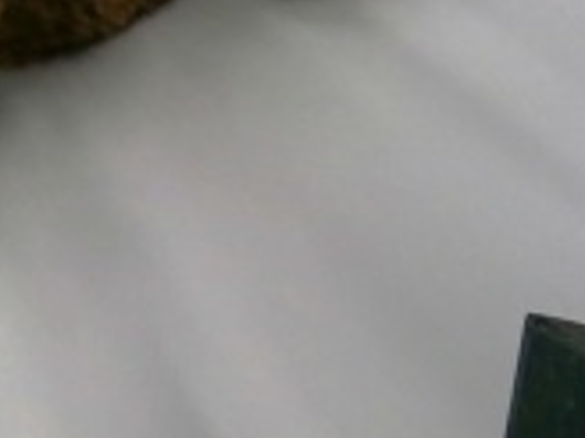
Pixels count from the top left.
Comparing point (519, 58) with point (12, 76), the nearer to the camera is point (519, 58).
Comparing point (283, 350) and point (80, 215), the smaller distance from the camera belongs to point (283, 350).
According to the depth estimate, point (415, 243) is 19.0 cm from the camera.
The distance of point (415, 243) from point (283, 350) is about 4.1 cm.
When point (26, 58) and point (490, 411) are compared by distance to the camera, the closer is point (490, 411).
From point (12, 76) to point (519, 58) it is 16.9 cm.
